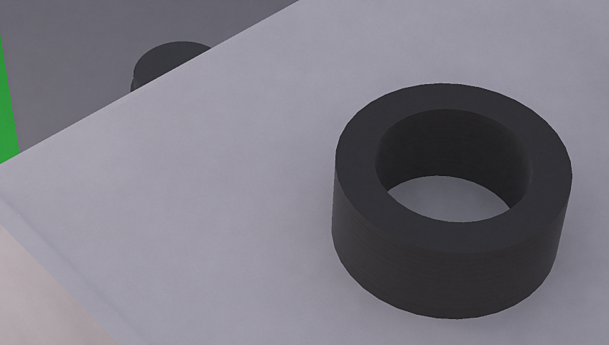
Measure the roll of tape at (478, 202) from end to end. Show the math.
Physical span ≈ 11.0 cm
Edges: (333, 194), (566, 208)
Apparent span = √((566 − 333)² + (208 − 194)²) = 233 px
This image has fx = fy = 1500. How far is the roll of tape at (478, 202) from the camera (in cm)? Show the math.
Distance from the camera = focal length × physical span / apparent span = 1500 × 11.0 / 233 = 70.8 cm
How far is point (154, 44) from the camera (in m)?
1.51
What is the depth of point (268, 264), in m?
0.73
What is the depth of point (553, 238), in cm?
71.0
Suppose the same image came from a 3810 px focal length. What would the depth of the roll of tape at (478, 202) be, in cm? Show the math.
Distance from the camera = focal length × physical span / apparent span = 3810 × 11.0 / 233 = 179.9 cm
